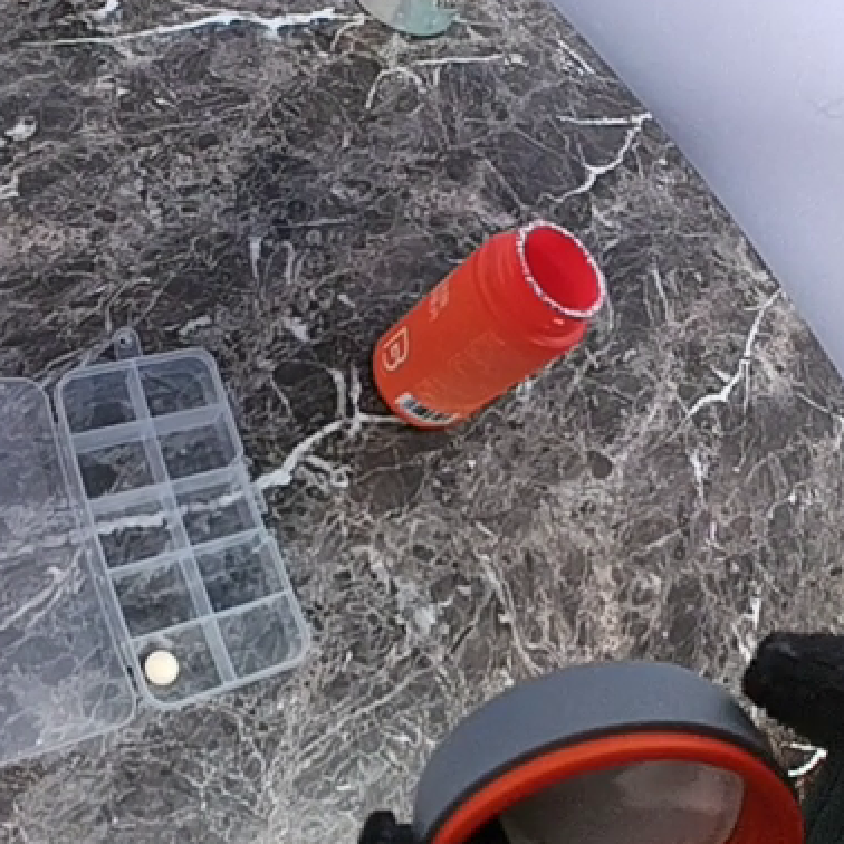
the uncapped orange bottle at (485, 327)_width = 5.2cm
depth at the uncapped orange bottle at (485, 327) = 27.9cm
